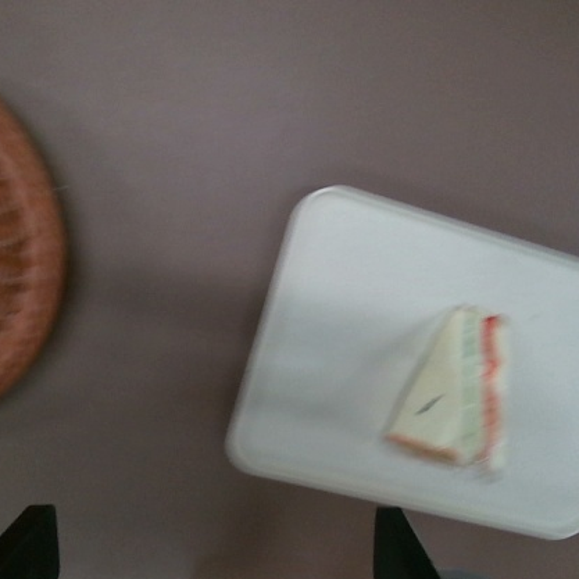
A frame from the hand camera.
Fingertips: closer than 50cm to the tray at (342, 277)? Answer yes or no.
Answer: Yes
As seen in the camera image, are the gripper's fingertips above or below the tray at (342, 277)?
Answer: Below
